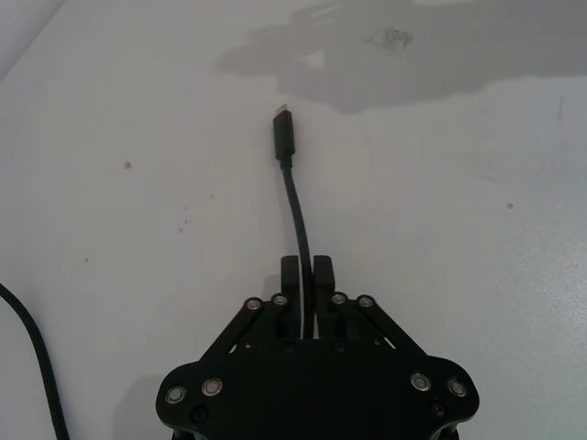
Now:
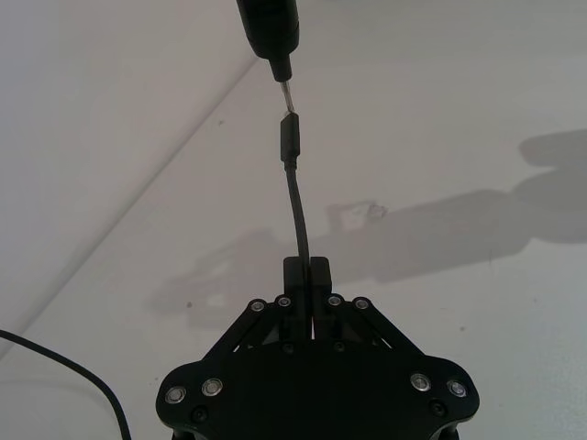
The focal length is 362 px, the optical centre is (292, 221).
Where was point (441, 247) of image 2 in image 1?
[488, 92]
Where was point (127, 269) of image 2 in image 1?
[41, 115]
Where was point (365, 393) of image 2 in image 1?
on the gripper
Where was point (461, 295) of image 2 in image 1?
[512, 160]
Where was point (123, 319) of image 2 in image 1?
[40, 181]
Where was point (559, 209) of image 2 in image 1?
out of view
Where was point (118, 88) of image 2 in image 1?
out of view
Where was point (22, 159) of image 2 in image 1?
out of view
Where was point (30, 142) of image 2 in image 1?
out of view
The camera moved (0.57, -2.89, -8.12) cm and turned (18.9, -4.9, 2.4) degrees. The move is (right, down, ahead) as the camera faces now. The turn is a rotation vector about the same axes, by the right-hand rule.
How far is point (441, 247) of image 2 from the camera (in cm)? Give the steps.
Match in image 1: (488, 92)
Lens distortion: small
With the camera's turn undone = (488, 92) rotated by (-18.9, 4.9, -2.4) degrees = (513, 205)
Shift in x = 513 - 441 = 72 px
Pixels from centre = 513 - 292 = 221 px
Depth = (focal length * move right - pixels from centre * move ahead) / shift = (362 * 0.57 - 221 * (-8.12)) / 72 = (206.34 - (-1794.52)) / 72 = 2000.86 / 72 = 27.8 cm
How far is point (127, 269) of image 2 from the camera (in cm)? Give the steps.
Match in image 1: (41, 115)
Lens distortion: small
With the camera's turn undone = (41, 115) rotated by (-18.9, 4.9, -2.4) degrees = (90, 249)
Shift in x = 90 - 127 = -37 px
Pixels from centre = 90 - 292 = -202 px
Depth = (focal length * move right - pixels from centre * move ahead) / shift = (362 * 0.57 - (-202) * (-8.12)) / (-37) = (206.34 - 1640.24) / (-37) = -1433.9 / (-37) = 38.8 cm
